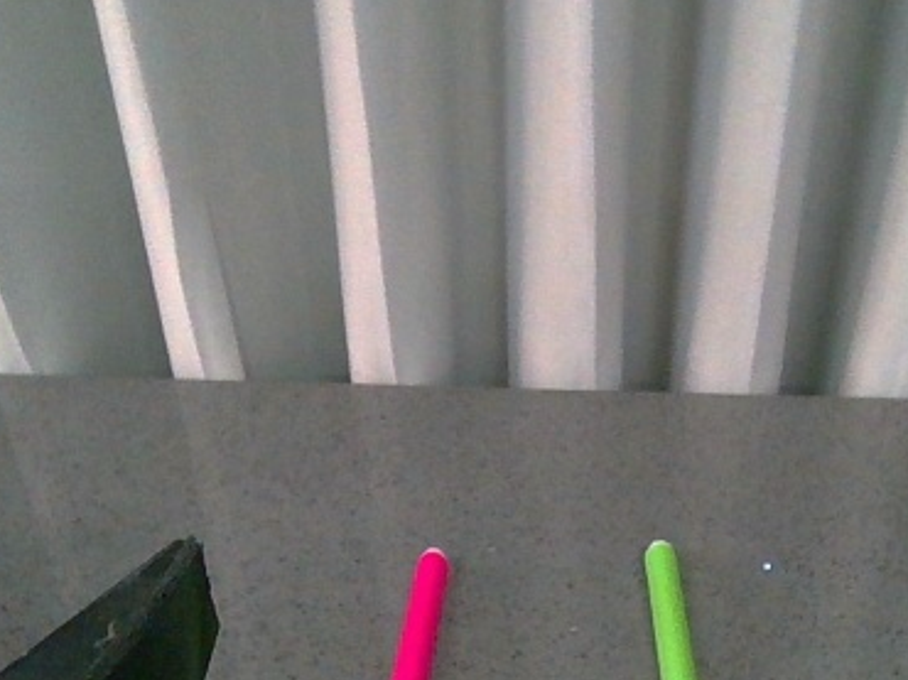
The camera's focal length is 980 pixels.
To grasp the pink pen at pixel column 420, row 634, the jaws have to slide left.
In the pointing direction, the distance still to close between the jaws and the pink pen at pixel column 420, row 634 is 24.3 cm.
